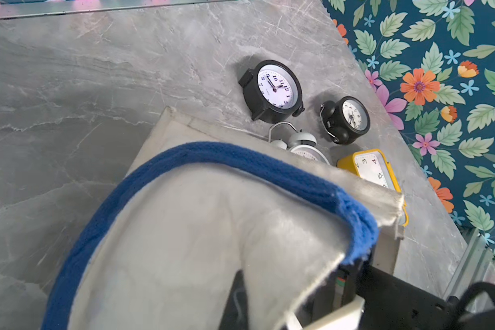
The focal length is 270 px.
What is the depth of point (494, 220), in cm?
62.0
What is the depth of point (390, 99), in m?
0.714
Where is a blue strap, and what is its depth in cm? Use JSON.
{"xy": [340, 205], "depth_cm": 9.9}
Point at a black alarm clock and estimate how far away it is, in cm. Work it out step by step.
Location: (269, 83)
Endpoints: (261, 62), (282, 120)
Size in pixels = √((282 - 261)² + (120 - 62)²) = 62 px
Actual size ≈ 10.7 cm
Distance = focal length × actual size / size in pixels = 270 × 10.7 / 62 = 46.6 cm
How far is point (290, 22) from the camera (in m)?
0.628
